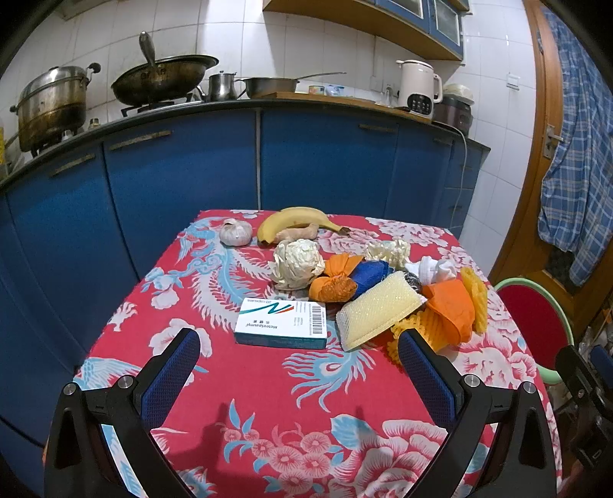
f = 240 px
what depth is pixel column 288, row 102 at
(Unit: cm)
Pixel column 288, row 102 sits about 46.8cm away.
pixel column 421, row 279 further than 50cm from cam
No.
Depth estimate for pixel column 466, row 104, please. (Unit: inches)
The depth is 32.4in.
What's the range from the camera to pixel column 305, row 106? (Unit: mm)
It's 503mm away.
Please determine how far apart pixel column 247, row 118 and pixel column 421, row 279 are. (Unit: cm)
~50.2cm
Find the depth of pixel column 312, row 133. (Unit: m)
0.562m.
